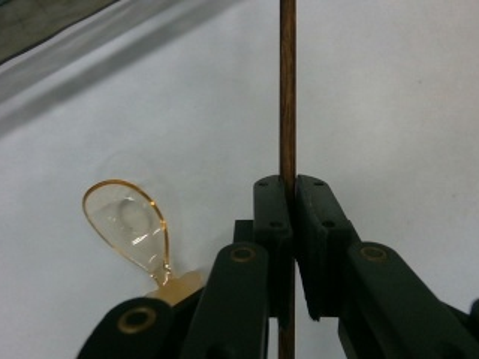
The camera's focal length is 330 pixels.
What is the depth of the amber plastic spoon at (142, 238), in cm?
14.7
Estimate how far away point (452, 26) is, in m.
0.15
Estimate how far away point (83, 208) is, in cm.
14.0
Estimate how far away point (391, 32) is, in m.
0.15
